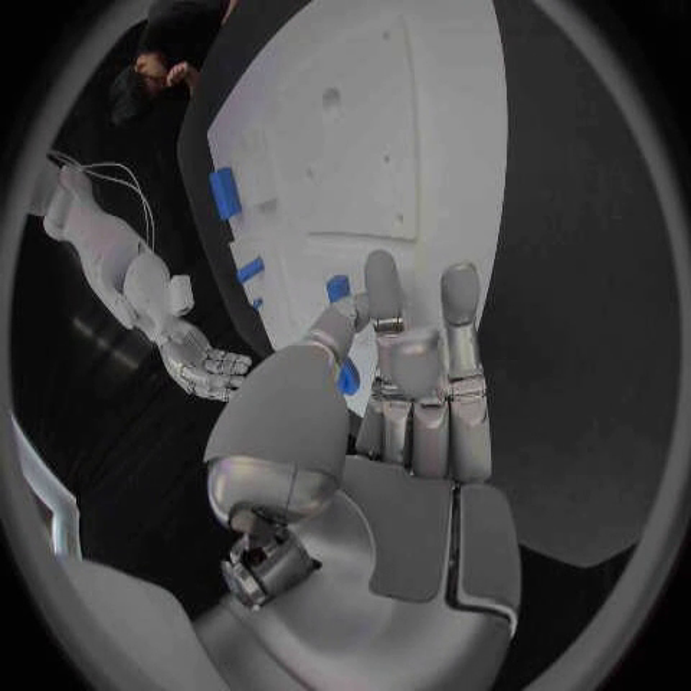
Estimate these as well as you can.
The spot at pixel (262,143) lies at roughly 6 in from the camera.
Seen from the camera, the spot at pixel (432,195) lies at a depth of 4 in.
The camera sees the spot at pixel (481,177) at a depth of 3 in.
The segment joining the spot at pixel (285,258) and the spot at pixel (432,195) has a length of 7 in.
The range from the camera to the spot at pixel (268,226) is 9 in.
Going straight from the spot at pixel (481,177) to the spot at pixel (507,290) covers 2 in.
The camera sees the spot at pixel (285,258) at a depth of 9 in.
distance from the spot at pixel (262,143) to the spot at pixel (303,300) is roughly 6 in
